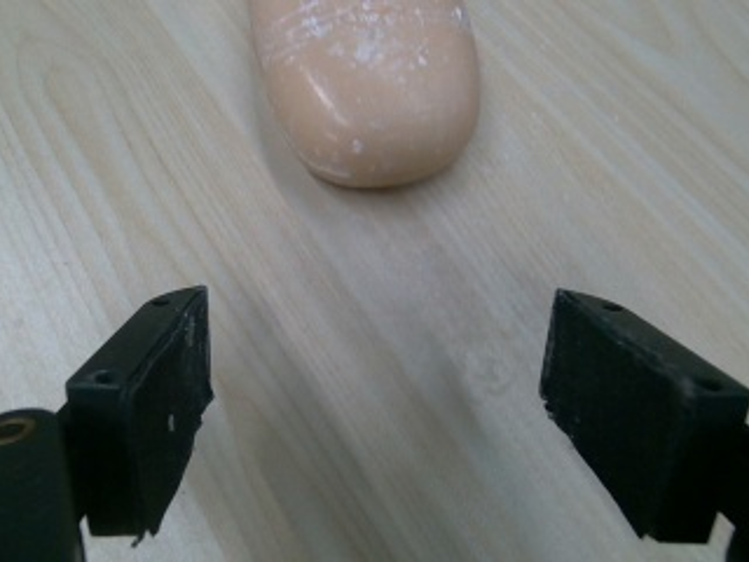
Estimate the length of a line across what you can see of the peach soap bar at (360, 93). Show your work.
Real size ≈ 5.3 cm
Edge pixels: (268, 93), (478, 93)
Apparent size = 478 - 268 = 210 px
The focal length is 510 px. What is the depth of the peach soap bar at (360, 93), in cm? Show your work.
Depth = focal length × real size / apparent size = 510 × 5.3 / 210 = 12.9 cm
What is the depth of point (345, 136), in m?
0.121
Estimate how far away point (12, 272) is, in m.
0.131
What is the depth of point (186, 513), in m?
0.117
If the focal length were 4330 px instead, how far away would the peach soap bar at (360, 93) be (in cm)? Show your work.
Depth = focal length × real size / apparent size = 4330 × 5.3 / 210 = 109.3 cm
